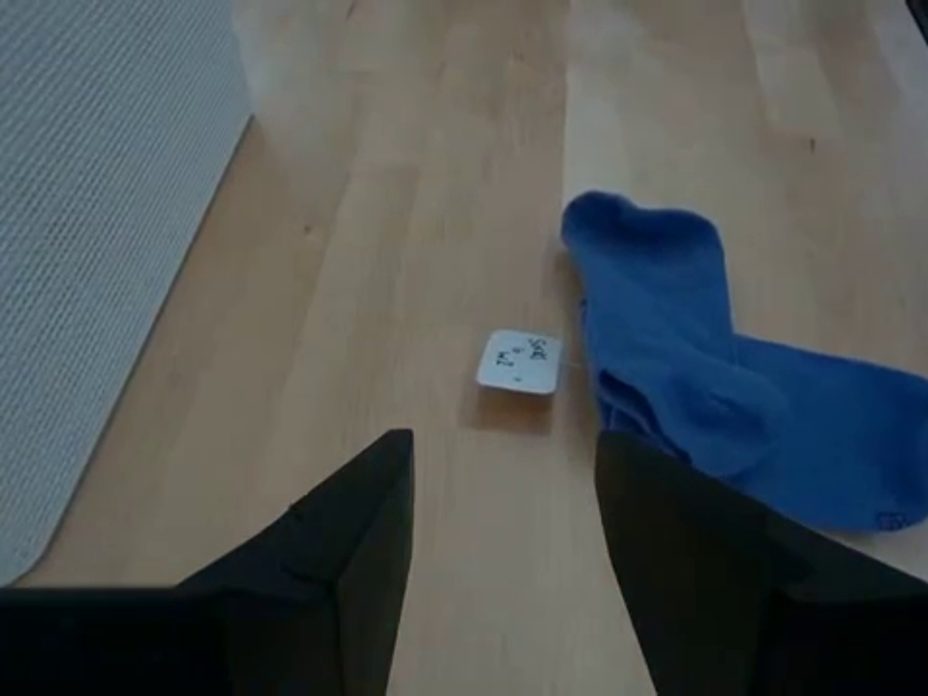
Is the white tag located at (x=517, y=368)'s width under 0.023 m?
No.
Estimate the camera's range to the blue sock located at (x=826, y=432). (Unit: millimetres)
267 mm.
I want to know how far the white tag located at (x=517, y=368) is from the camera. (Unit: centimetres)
29.1 cm.
